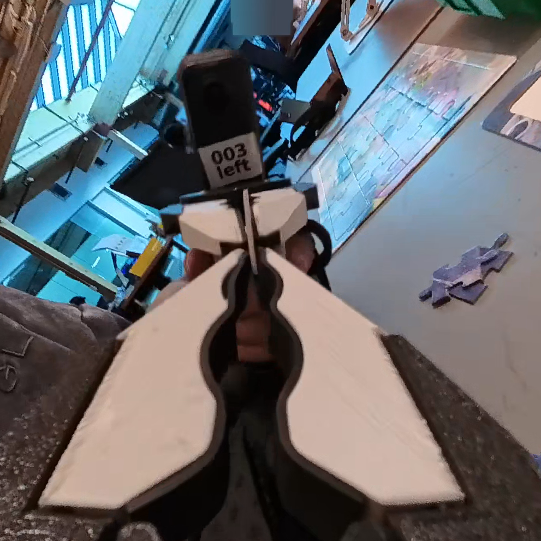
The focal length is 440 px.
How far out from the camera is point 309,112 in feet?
2.546

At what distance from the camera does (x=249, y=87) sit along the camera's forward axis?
28.2 centimetres

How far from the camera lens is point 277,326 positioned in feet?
0.339

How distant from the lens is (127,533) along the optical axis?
0.184ft

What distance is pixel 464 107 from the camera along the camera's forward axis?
1.230 ft

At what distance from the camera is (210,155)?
299 mm

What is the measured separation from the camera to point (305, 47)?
9.056ft

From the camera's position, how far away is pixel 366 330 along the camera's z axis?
97 mm

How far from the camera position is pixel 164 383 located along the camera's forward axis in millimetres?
82
